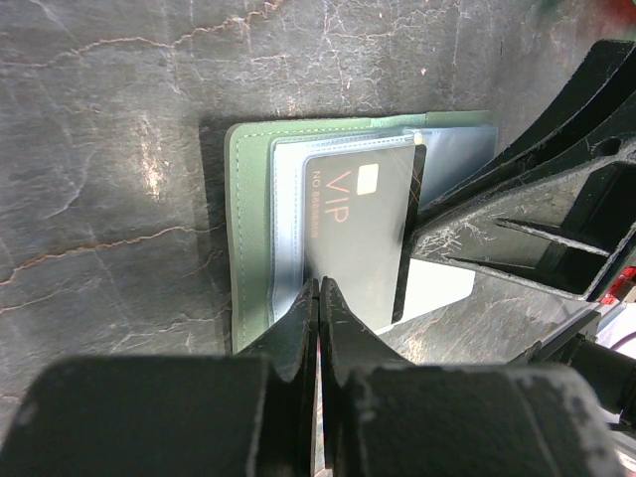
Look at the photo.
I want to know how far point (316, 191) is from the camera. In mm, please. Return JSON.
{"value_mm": 136}

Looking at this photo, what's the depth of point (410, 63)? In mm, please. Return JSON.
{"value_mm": 161}

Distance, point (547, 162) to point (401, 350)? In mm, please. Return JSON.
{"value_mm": 123}

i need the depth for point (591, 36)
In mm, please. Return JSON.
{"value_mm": 268}

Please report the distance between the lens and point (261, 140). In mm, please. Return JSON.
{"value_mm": 121}

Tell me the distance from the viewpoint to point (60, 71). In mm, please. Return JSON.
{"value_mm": 89}

